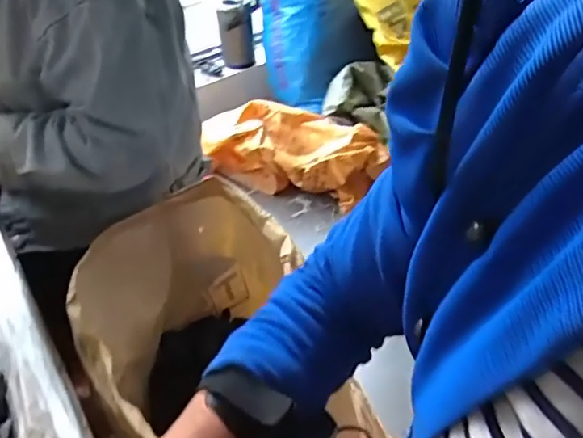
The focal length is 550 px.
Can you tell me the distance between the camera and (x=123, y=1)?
0.573 metres

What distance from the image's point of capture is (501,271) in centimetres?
20.6

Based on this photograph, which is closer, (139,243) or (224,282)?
(139,243)

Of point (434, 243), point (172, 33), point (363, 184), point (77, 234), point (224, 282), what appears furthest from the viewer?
point (363, 184)

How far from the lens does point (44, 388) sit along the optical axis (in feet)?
1.514

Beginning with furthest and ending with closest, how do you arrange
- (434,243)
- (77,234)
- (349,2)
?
(349,2)
(77,234)
(434,243)

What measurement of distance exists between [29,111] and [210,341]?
413 mm

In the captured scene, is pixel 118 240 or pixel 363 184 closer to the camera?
pixel 118 240

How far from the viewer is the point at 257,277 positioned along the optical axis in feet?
2.706

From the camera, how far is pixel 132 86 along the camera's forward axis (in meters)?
0.625

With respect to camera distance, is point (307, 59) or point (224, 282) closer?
point (224, 282)

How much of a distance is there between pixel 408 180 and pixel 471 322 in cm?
7.1

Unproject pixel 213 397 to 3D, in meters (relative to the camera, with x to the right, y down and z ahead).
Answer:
(-0.049, 0.112, 0.345)

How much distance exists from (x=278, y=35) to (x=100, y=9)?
60.91 inches

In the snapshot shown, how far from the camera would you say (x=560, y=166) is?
0.634ft

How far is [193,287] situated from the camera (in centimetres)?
87.4

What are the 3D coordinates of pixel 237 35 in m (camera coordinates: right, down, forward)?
(-0.211, -0.720, 2.178)

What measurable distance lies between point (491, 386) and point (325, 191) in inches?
64.86

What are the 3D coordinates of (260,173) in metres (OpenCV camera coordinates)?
(-0.109, -0.159, 1.934)

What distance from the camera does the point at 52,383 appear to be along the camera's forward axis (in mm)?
470

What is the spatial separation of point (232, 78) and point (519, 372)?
2141 mm

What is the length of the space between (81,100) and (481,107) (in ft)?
1.654

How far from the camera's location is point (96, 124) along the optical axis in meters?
0.608
